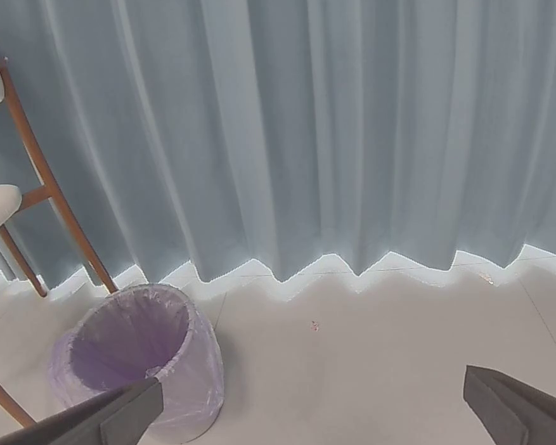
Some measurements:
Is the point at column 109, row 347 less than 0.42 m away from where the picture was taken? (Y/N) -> N
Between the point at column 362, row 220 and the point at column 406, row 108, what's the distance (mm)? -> 271 mm
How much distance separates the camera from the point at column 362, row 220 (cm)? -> 74.2 cm
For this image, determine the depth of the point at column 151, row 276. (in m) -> 0.942 m
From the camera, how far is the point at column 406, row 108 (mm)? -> 638 mm
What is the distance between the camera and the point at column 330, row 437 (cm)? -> 52.6 cm
